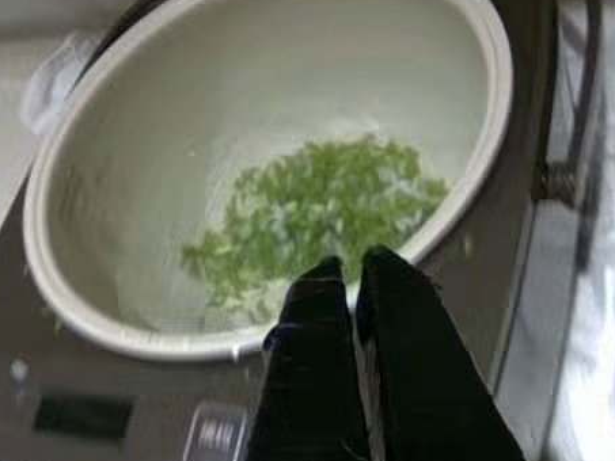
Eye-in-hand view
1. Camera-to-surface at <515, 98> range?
36.3 cm
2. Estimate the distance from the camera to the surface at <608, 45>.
53.2 cm
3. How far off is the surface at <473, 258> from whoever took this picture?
32.6 cm
